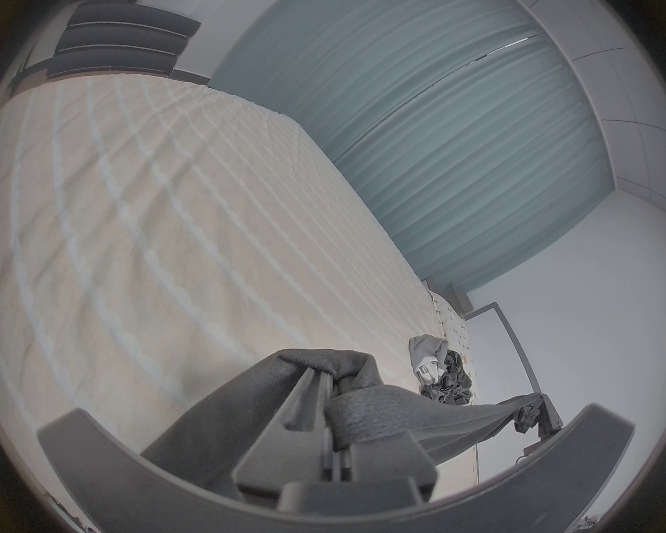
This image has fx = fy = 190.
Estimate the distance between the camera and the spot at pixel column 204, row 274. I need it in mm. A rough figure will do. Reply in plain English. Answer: The spot at pixel column 204, row 274 sits about 208 mm away.
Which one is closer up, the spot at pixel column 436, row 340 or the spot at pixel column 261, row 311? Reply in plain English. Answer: The spot at pixel column 261, row 311, by the look of it.
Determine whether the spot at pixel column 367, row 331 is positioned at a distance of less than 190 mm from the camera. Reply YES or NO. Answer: NO
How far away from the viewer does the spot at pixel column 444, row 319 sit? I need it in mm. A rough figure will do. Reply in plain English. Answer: The depth is 1088 mm.
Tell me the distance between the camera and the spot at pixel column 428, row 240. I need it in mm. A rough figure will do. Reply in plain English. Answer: That's 1471 mm.
